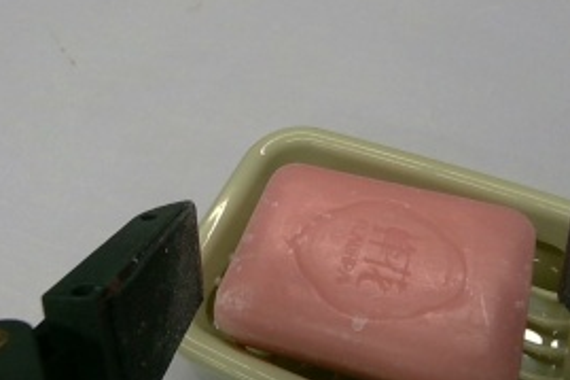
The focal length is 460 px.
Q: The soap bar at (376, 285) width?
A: Around 5 centimetres.
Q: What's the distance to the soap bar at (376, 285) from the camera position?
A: Around 11 centimetres.
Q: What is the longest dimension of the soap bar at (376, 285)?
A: Around 8 centimetres.
